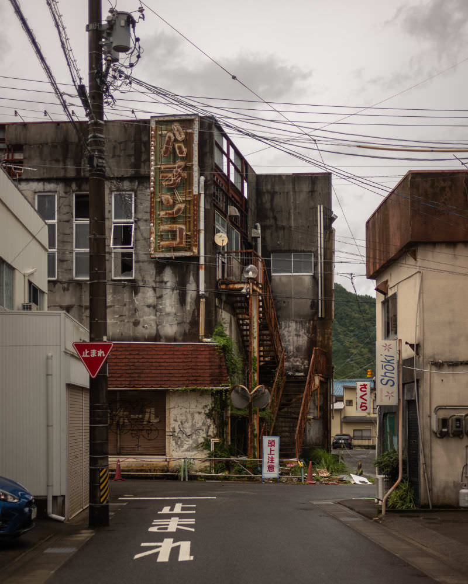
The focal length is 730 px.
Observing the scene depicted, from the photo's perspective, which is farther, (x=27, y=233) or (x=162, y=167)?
(x=162, y=167)

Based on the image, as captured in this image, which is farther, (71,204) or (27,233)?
(71,204)

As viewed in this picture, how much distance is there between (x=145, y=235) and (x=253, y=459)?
32.9 feet

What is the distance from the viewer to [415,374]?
1775cm

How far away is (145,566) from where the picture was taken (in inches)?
418

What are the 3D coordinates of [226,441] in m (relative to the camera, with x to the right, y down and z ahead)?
(-0.31, 5.97, 29.23)

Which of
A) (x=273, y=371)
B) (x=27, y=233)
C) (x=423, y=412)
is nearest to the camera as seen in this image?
(x=423, y=412)

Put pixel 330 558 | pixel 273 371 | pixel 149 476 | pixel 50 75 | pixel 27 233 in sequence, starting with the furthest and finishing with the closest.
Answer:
pixel 273 371 → pixel 149 476 → pixel 27 233 → pixel 50 75 → pixel 330 558

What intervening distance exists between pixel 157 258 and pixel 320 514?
15.6m

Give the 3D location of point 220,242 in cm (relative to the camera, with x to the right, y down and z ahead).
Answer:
(-55, -199, 2958)

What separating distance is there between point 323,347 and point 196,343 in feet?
35.8

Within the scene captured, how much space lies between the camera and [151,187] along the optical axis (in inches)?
1185

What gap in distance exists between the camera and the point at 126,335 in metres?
30.3

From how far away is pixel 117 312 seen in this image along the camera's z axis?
3038cm

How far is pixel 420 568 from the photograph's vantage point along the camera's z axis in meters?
10.4

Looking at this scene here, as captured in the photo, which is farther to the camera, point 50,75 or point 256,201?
point 256,201

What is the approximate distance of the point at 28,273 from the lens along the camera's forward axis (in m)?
21.9

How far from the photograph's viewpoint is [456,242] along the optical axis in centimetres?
1798

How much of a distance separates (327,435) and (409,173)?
73.6ft

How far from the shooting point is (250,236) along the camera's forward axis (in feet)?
124

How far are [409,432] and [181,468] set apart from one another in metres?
11.7

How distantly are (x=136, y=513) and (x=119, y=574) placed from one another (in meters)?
7.08

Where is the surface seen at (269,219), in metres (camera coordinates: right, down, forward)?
(1.91, -3.84, 39.09)
